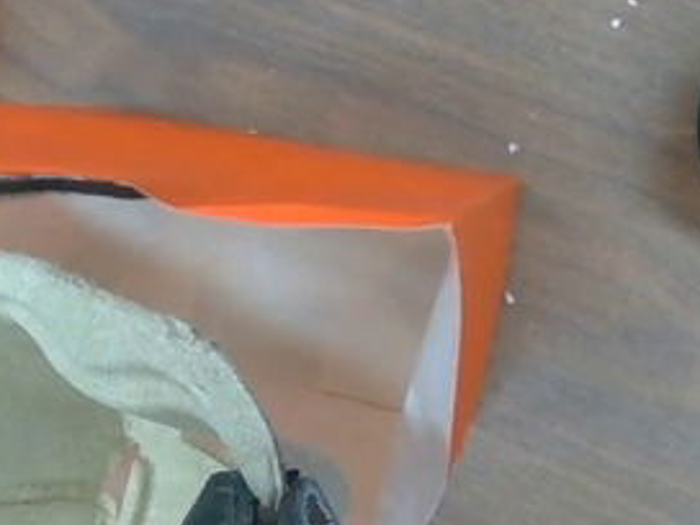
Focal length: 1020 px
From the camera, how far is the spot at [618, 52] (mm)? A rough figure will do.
434 mm
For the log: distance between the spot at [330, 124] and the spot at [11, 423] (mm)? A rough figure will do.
296 mm
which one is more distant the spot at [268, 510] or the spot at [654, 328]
The spot at [654, 328]
